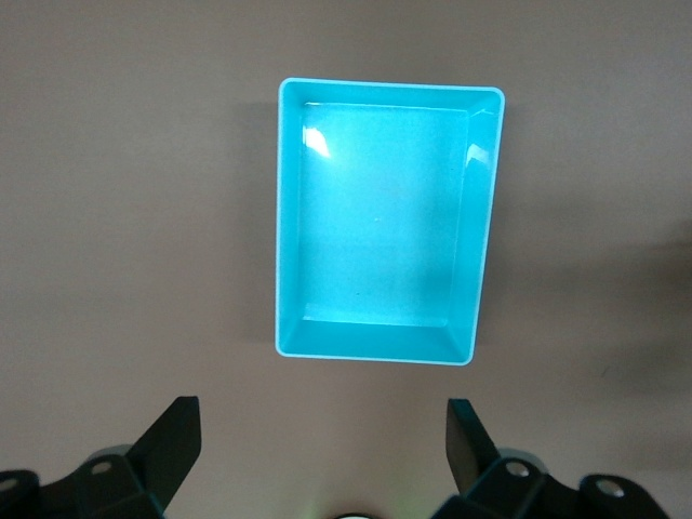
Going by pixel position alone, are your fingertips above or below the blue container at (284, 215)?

below

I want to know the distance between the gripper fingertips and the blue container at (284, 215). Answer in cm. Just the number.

36.1

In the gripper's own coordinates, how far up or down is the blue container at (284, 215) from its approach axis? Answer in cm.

up by 9.0

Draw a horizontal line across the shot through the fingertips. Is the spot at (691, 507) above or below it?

below

